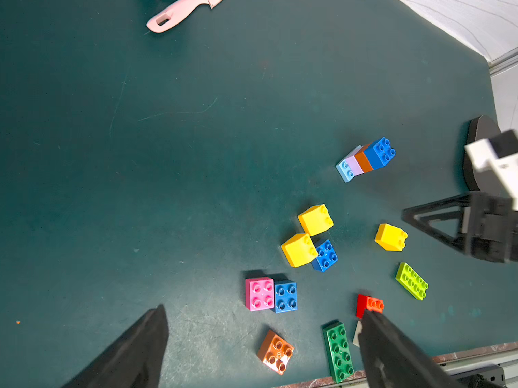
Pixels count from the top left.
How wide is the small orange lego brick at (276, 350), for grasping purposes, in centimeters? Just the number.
3.8
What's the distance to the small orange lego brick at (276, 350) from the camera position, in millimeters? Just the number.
274
